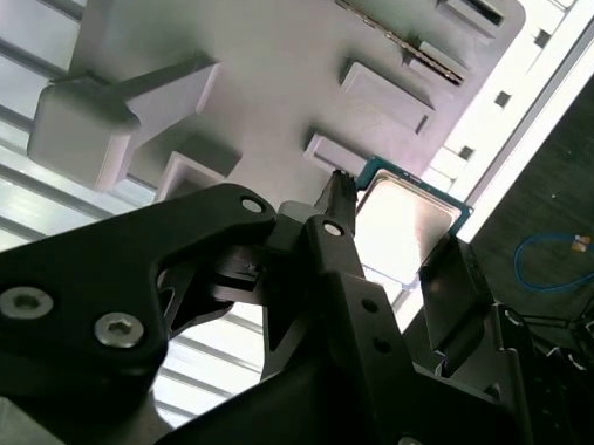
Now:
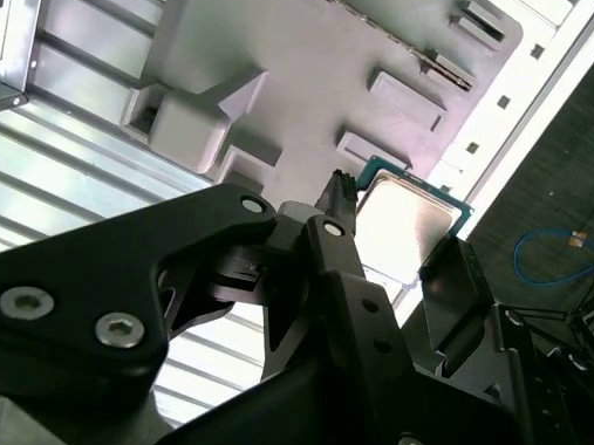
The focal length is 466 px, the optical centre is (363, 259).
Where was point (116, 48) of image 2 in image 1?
[43, 36]
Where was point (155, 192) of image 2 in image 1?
[98, 205]
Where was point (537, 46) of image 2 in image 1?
[542, 32]
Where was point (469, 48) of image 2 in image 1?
[461, 35]
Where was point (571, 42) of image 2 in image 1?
[581, 30]
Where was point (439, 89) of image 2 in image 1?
[426, 84]
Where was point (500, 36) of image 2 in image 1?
[499, 19]
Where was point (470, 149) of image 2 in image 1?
[463, 154]
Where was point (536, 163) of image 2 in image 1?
[537, 164]
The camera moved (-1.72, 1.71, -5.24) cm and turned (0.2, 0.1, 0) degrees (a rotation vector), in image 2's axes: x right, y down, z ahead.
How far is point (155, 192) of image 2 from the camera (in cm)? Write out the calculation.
Match in image 1: (98, 205)
Lens distortion: small
With the camera's turn undone = (98, 205) rotated by (-0.2, -0.1, 0) degrees = (97, 207)
Parallax in x = 97 − 155 = -58 px
Pixels from centre = 97 − 363 = -266 px
Depth = (focal length × move right − pixels from centre × move ahead) ÷ parallax = (466 × (-1.72) − (-266) × (-5.24)) ÷ (-58) = (-801.52 − 1393.84) ÷ (-58) = -2195.36 ÷ (-58) = 37.9 cm
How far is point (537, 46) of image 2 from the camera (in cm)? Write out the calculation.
Match in image 1: (542, 32)
Lens distortion: small
With the camera's turn undone = (542, 32) rotated by (-0.2, -0.1, 0) degrees = (541, 34)
Parallax in y = 34 − 46 = -12 px
Pixels from centre = 34 − 259 = -225 px
Depth = (focal length × move down − pixels from centre × move ahead) ÷ parallax = (466 × 1.71 − (-225) × (-5.24)) ÷ (-12) = (796.86 − 1179) ÷ (-12) = -382.14 ÷ (-12) = 31.8 cm
